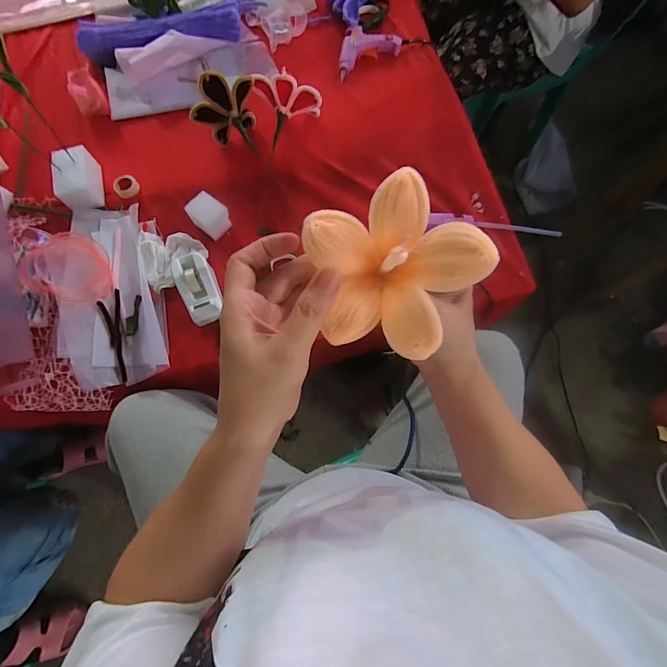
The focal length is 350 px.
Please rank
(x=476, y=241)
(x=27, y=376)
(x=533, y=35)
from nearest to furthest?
1. (x=476, y=241)
2. (x=27, y=376)
3. (x=533, y=35)

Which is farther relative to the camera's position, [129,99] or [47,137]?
[129,99]

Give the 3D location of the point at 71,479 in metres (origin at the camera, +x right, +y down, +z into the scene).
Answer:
(-0.694, 0.387, 0.930)

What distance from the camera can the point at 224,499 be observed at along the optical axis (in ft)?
0.783

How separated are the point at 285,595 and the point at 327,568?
30 millimetres

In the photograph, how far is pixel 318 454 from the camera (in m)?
0.955

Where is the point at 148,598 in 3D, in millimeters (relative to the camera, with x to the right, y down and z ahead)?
(-135, 194, 256)

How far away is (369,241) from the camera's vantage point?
235 mm

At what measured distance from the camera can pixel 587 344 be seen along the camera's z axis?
1.070 meters

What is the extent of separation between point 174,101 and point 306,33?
0.296 m

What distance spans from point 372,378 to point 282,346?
29.70 inches

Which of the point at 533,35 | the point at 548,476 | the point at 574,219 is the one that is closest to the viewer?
the point at 548,476

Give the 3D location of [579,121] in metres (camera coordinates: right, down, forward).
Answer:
(1.060, -0.914, 1.508)

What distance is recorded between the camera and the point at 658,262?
1.092 metres

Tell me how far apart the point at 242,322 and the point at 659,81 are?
174.6 cm

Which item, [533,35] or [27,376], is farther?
[533,35]

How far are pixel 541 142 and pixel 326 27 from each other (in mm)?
835

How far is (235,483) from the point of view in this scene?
23.6cm

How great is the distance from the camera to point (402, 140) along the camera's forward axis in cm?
64.5

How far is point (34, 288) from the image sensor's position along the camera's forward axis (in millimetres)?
523

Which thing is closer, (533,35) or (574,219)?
(533,35)

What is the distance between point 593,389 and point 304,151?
103.7 cm

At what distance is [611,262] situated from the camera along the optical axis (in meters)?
1.121
